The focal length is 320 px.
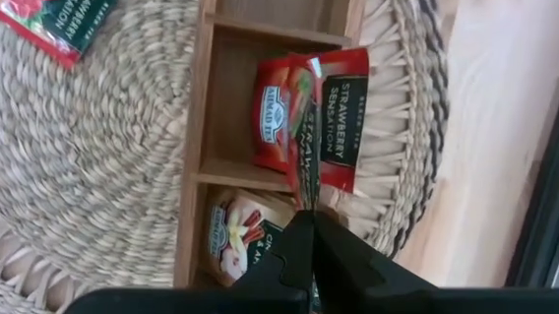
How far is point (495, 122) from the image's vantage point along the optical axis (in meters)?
0.23

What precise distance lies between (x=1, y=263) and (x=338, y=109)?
239mm

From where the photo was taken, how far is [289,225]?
0.09 m

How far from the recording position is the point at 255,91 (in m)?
0.20

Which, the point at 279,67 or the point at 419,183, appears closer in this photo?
the point at 279,67

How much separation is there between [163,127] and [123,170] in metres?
0.04

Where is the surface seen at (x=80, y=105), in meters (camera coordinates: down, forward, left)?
(-0.032, 0.198, 0.124)

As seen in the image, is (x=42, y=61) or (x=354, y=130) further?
(x=42, y=61)

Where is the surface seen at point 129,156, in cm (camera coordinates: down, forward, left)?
(-0.1, 20.5, 9.7)

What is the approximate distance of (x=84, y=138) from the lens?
0.20 meters

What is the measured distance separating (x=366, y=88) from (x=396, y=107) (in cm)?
8.3

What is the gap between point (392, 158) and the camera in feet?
0.73

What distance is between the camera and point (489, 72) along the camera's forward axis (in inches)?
8.74

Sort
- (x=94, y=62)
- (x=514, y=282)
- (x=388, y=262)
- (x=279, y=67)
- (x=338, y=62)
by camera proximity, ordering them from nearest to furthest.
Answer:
(x=388, y=262) → (x=338, y=62) → (x=279, y=67) → (x=94, y=62) → (x=514, y=282)

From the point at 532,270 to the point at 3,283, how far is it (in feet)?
1.25

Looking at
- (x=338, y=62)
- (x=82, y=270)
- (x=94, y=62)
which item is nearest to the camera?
(x=338, y=62)

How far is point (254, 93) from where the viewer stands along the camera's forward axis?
7.74 inches

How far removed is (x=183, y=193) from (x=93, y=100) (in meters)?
0.09

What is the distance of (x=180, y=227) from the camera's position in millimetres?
168

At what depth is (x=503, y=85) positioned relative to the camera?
0.736 feet

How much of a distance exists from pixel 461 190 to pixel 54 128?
0.927 feet

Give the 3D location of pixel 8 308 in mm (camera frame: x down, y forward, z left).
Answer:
(104, 214, 186)
